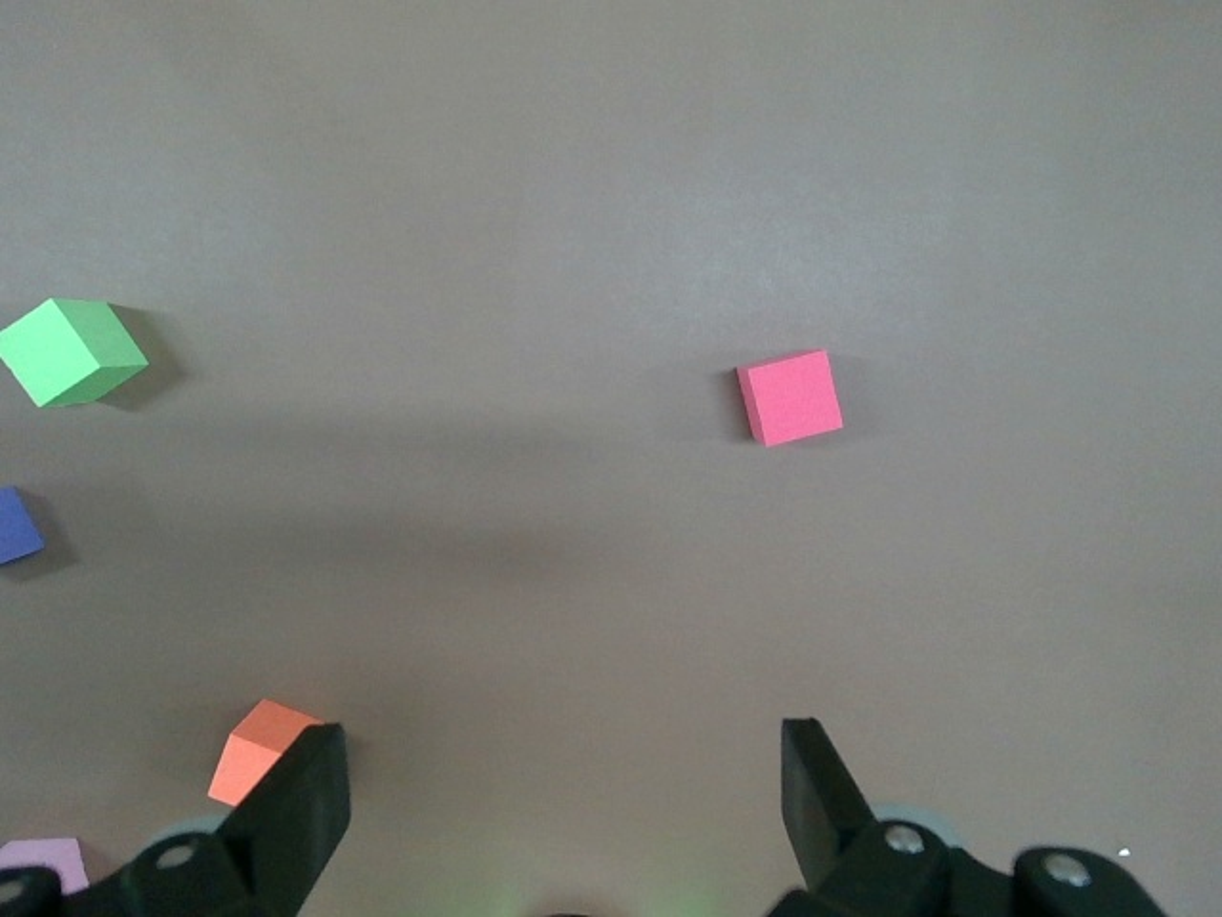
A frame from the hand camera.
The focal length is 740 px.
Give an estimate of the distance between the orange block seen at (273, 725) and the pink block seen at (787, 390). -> about 0.516 m
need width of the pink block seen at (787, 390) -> about 0.065 m
